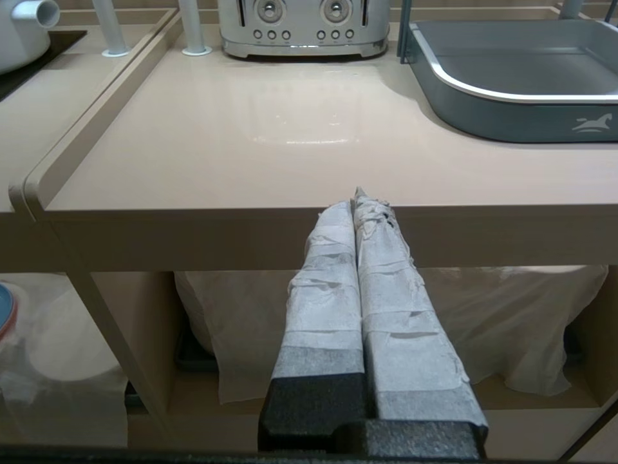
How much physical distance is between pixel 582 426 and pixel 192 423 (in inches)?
29.91

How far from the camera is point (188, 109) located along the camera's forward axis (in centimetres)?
59.7

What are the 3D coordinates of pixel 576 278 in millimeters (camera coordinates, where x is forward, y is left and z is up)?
(657, -436, -75)

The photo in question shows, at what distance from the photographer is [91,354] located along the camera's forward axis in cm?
76.5

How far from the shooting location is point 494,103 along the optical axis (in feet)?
1.580

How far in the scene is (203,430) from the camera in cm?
78.5

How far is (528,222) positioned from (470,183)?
72mm

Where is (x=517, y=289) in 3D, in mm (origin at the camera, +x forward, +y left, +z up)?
(660, -338, -93)

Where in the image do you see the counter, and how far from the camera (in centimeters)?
(291, 142), 51.5 centimeters

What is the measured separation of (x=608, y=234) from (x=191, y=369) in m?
0.711

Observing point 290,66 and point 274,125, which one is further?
point 290,66

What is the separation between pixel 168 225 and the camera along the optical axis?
16.98 inches

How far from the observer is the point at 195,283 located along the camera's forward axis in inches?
25.76

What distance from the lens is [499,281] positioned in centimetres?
65.0

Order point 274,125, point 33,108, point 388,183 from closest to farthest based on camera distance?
point 388,183 < point 274,125 < point 33,108

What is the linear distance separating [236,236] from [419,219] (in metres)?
0.192

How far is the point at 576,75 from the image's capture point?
0.650 meters

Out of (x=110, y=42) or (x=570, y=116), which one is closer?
(x=570, y=116)
